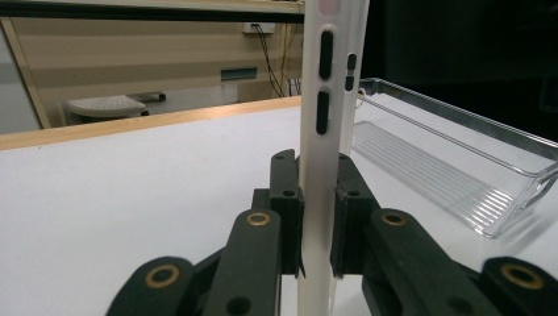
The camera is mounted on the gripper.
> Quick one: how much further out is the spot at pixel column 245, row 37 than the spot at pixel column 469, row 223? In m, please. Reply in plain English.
The spot at pixel column 245, row 37 sits deeper in the scene than the spot at pixel column 469, row 223, by 1.209 meters.
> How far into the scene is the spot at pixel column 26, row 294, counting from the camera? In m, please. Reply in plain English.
The z-distance from the camera to the spot at pixel column 26, row 294 is 0.185 meters.
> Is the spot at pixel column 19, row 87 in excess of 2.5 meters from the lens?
no
